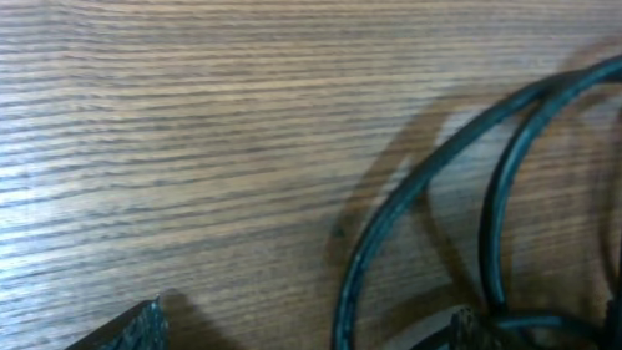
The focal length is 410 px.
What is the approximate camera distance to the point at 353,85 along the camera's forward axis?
123 mm

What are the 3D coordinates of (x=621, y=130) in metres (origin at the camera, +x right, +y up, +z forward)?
(0.119, 0.017, 0.153)

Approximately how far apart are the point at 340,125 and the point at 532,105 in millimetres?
72

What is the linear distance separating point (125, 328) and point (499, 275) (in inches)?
4.15

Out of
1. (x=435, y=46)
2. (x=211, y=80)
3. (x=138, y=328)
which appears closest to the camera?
(x=138, y=328)

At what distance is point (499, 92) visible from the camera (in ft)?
0.453

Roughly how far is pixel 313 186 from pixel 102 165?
0.179 feet

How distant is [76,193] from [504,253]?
0.126 m

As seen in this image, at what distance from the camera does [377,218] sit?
11.7cm

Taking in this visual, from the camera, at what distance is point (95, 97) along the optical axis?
0.334 ft

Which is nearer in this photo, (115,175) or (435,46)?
(115,175)

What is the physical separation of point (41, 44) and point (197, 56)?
37 mm

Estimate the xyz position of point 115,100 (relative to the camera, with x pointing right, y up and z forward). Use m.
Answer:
(-0.050, 0.019, 0.103)

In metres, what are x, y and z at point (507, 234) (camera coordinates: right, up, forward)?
(0.065, -0.020, 0.132)

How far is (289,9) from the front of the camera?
12.0cm

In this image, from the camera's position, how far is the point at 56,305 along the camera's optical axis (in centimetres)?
9.4

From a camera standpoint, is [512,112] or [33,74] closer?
[33,74]

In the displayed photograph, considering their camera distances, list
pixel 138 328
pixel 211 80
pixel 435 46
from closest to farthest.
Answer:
1. pixel 138 328
2. pixel 211 80
3. pixel 435 46

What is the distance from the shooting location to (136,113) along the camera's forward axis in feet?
0.341

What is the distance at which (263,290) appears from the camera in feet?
0.353

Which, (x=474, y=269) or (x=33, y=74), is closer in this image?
(x=33, y=74)

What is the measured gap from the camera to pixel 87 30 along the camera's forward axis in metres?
0.103
